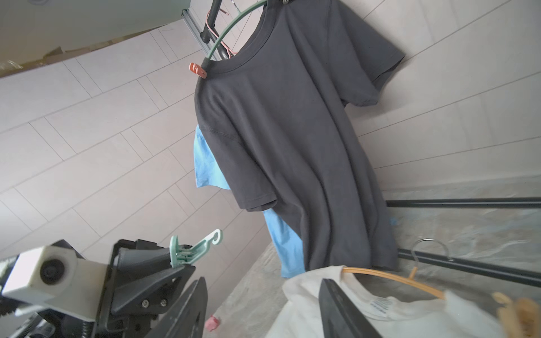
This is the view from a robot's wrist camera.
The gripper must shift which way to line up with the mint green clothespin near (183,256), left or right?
left
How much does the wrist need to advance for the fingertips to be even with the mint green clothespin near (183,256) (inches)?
around 3 in
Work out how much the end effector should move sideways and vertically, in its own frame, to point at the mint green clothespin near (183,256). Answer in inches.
left by 3 in and down by 3 in
